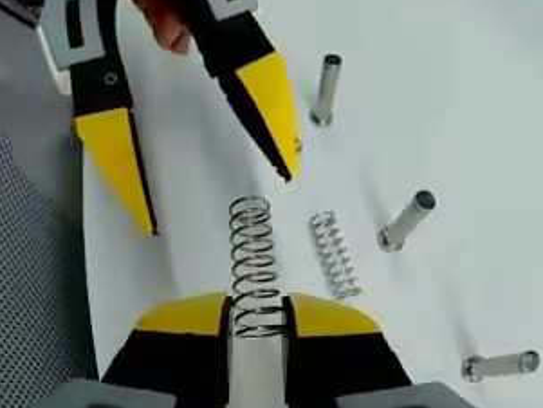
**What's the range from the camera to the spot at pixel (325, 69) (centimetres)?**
21.7 centimetres, roughly.

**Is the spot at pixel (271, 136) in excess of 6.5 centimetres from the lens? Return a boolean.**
True

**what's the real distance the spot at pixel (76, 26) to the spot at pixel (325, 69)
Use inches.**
About 5.7 inches, straight-line.

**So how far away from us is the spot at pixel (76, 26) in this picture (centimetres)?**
The spot at pixel (76, 26) sits about 12.6 centimetres away.

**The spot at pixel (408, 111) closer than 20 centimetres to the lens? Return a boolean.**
False

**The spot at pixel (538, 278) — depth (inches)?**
8.6 inches from the camera.

